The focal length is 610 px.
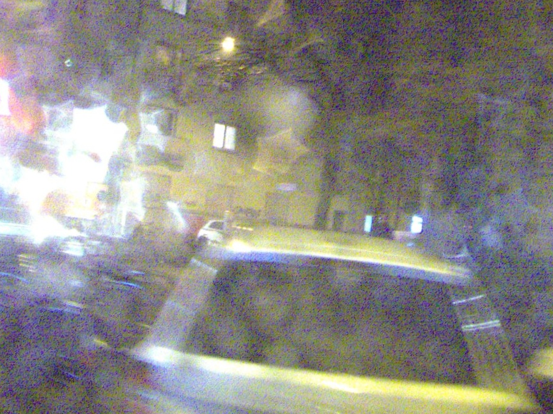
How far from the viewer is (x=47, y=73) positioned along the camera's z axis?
9.93ft

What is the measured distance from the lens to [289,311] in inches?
112

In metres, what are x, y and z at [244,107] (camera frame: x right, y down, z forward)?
(-1.84, -5.48, 35.27)

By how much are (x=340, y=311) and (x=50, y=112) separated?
1.70 meters

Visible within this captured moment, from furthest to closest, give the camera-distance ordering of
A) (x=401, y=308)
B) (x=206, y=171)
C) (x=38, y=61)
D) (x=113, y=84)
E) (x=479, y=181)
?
(x=206, y=171) → (x=113, y=84) → (x=479, y=181) → (x=38, y=61) → (x=401, y=308)

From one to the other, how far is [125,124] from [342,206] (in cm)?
1510

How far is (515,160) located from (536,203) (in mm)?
853

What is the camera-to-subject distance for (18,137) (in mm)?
28532

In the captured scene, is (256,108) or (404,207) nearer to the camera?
(256,108)

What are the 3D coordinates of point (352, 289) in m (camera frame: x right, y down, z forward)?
(0.31, 0.32, 2.45)

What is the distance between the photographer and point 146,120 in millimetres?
31963

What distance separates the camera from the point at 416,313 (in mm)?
2347

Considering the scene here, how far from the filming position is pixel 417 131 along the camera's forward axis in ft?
22.1

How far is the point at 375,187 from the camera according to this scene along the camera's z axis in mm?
41192

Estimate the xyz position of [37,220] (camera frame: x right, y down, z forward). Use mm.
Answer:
(-9121, 516, 23170)

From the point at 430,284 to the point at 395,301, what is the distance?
0.15 m

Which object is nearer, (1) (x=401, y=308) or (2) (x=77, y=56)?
(1) (x=401, y=308)

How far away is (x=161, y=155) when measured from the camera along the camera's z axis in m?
31.6

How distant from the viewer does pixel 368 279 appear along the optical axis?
2.42m

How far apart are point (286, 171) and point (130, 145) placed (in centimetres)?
980

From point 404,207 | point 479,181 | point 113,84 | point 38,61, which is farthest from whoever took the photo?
point 404,207

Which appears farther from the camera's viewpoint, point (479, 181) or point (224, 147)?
point (224, 147)

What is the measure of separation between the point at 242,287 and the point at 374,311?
2.71ft
